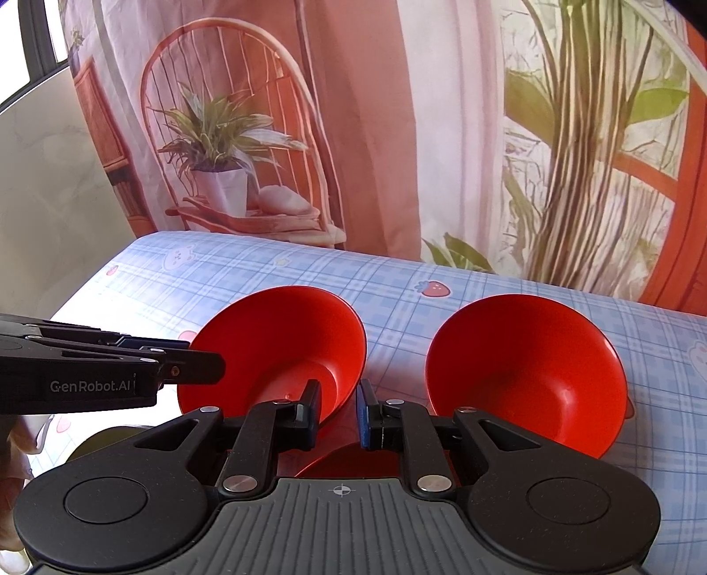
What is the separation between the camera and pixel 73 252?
33.73 inches

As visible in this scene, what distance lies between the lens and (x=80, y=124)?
0.682 metres

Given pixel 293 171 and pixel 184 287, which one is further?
pixel 293 171

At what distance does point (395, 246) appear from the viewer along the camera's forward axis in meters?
0.438

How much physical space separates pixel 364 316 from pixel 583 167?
0.856 feet

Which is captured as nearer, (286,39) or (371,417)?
(371,417)

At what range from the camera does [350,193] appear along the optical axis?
1.364ft

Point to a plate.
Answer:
[349, 460]

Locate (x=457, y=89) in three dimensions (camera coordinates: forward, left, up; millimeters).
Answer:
(254, -118, 211)

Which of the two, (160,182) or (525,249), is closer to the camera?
(525,249)

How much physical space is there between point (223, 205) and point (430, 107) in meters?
0.394

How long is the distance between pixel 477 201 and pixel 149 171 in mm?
675

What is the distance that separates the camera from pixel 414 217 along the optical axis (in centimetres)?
39.0

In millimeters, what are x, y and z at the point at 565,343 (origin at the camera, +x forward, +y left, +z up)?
(176, -149, -24)

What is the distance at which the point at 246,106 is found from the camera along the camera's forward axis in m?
0.382

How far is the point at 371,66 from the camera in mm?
276

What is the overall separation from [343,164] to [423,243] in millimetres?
142

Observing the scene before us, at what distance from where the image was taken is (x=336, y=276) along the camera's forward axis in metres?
0.326
